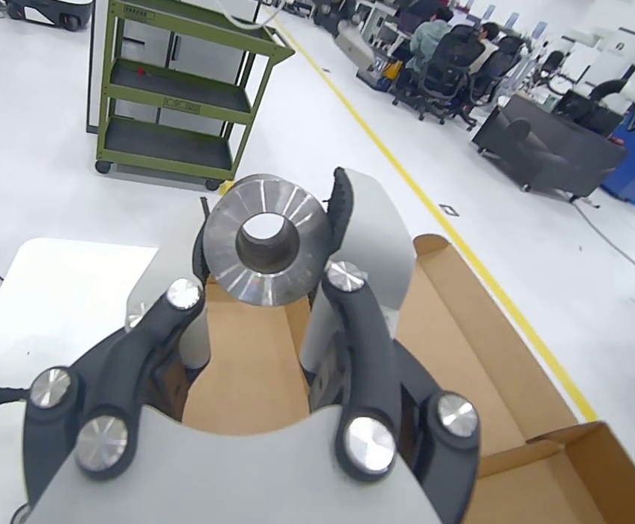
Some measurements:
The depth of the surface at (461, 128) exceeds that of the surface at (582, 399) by 2.1 m.
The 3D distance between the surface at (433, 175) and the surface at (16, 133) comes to 2.7 m.
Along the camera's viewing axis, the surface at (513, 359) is 0.5 m out.
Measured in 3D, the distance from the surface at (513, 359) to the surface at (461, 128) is 3.9 m.
